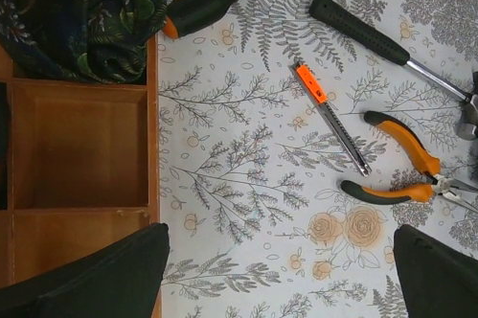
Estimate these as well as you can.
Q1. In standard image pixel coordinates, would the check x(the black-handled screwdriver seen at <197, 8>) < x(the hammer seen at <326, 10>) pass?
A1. yes

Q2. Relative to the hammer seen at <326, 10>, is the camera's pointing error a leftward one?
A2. yes

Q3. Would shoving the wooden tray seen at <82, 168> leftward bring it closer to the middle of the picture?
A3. no

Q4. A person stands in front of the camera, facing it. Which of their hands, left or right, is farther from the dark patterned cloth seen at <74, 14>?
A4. left

